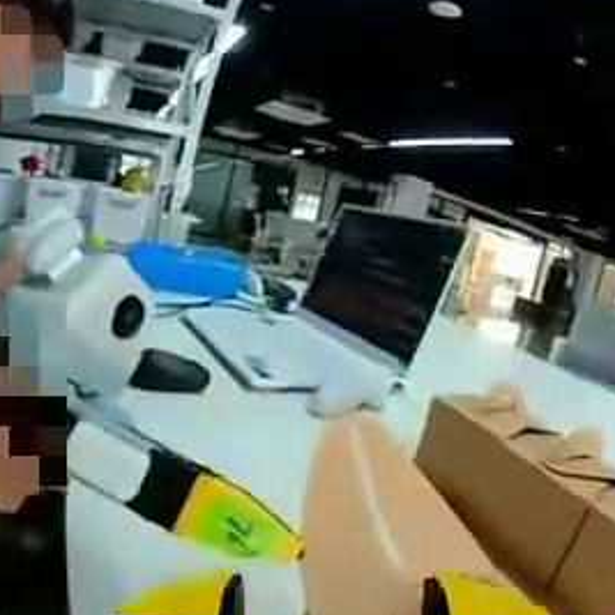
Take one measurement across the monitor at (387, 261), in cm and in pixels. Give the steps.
True size ≈ 22.2 cm
Opposite edges: (355, 336), (408, 216)
Size in the image = √((408 − 355)² + (336 − 216)²) = 131 px
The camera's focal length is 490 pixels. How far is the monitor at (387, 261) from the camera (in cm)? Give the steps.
Distance from the camera = focal length × true size / size in the image = 490 × 22.2 / 131 = 83.0 cm
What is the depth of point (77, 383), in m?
0.206
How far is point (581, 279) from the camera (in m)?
4.957
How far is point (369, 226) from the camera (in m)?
0.864
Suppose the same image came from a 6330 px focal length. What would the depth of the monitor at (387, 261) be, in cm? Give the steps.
Distance from the camera = focal length × true size / size in the image = 6330 × 22.2 / 131 = 1072.7 cm
